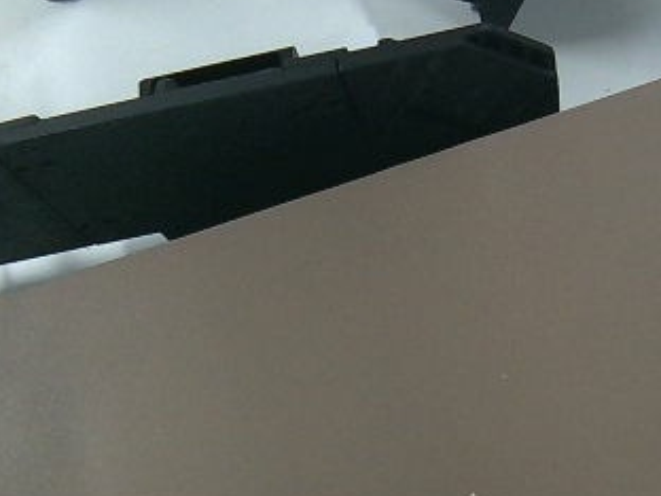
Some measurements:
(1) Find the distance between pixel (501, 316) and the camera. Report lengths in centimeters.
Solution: It's 46.8 cm away.
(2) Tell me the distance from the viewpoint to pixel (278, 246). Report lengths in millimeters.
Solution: Its depth is about 512 mm.
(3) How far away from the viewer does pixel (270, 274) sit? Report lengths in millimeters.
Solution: It's roughly 507 mm from the lens.
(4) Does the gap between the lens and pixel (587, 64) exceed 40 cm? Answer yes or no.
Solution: Yes.
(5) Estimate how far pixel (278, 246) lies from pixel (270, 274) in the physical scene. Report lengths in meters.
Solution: roughly 0.015 m
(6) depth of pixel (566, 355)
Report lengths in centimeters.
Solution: It's 45.2 cm away.
